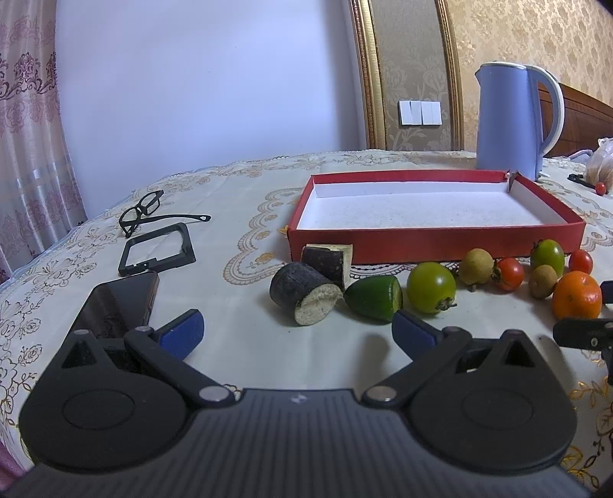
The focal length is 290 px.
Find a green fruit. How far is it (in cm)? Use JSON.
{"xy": [375, 296], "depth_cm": 17.1}
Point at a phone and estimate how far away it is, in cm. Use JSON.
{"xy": [120, 305], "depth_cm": 20.9}
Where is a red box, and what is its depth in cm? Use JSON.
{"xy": [394, 215], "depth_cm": 32.3}
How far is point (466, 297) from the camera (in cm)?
18.1
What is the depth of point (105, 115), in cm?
86.9
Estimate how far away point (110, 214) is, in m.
0.515
